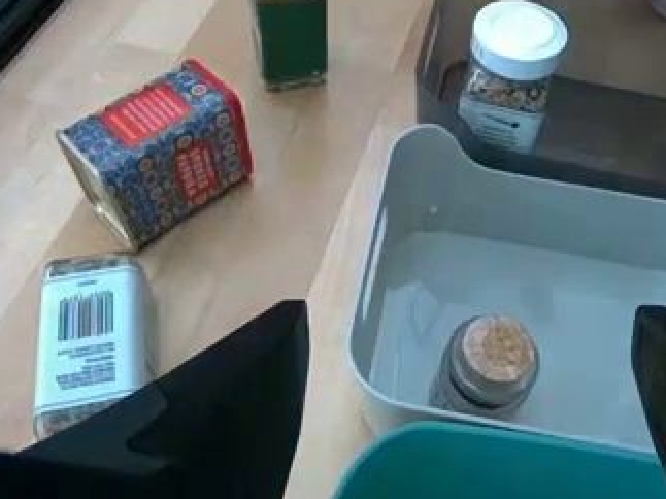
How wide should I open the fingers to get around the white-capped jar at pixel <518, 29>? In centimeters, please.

4.0 cm

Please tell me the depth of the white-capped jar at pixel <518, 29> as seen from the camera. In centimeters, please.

31.3 cm

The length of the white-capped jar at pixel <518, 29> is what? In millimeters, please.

71 mm

